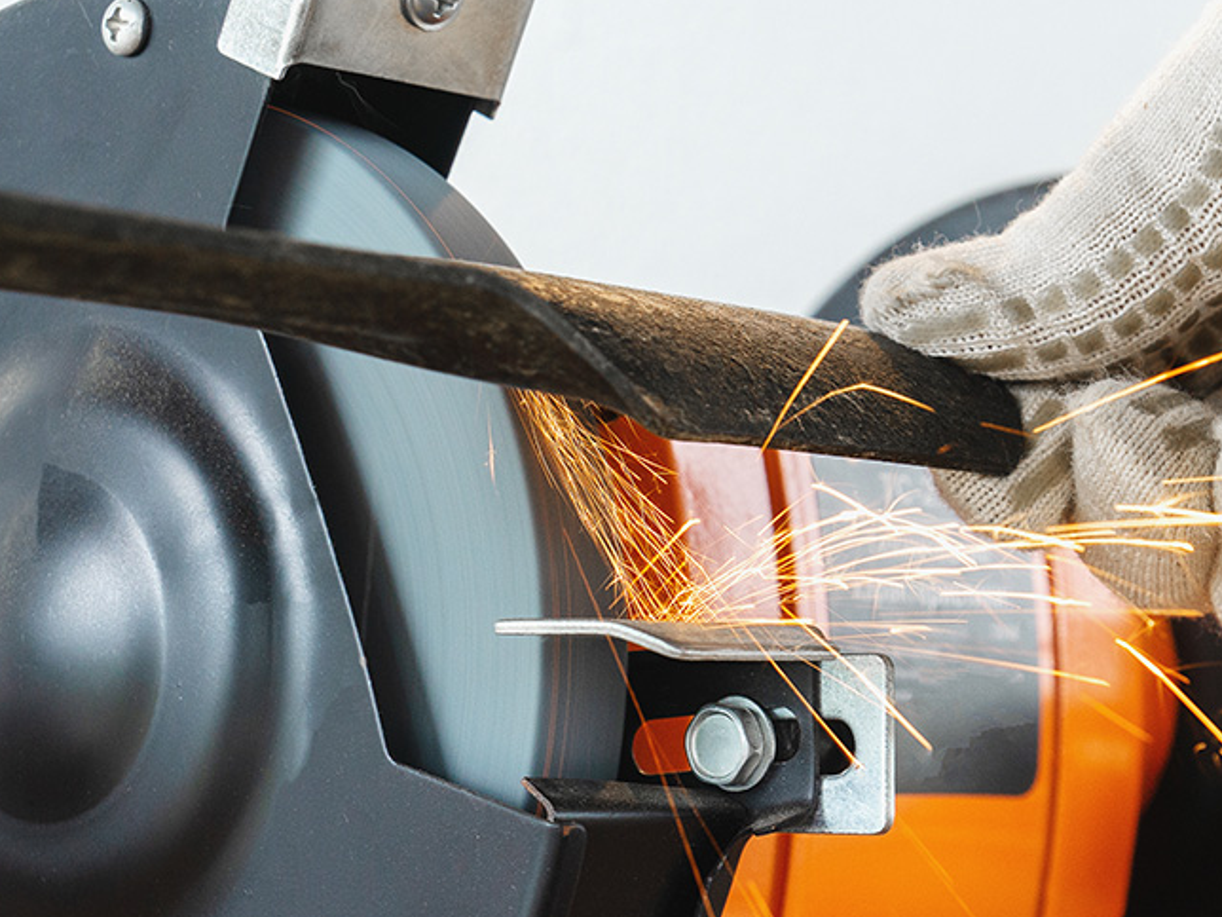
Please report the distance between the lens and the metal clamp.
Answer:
29.5 cm
